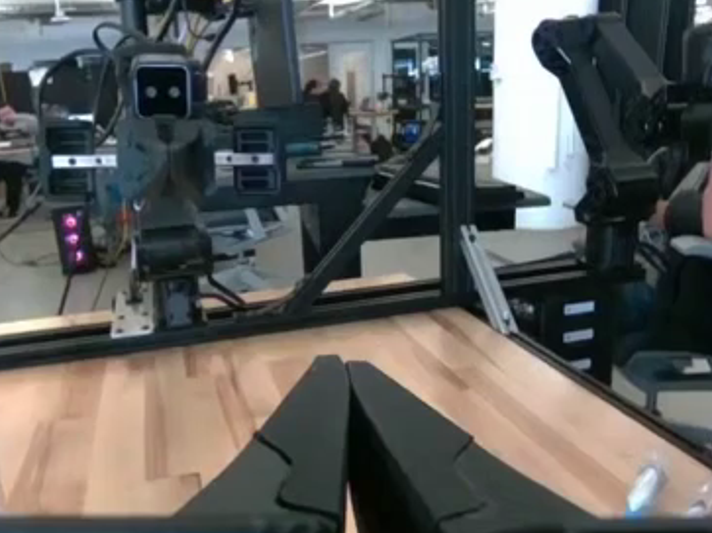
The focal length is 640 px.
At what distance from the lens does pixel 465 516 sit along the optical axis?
5.9 cm

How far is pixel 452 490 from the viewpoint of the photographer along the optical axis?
0.211 ft

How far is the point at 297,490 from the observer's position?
6.2 cm

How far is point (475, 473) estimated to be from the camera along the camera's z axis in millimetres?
68

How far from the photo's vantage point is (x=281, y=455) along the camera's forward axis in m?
0.070

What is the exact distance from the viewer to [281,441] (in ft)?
0.241

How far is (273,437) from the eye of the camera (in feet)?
0.246

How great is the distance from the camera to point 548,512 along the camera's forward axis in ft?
0.196

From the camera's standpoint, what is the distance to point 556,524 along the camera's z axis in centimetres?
4.2
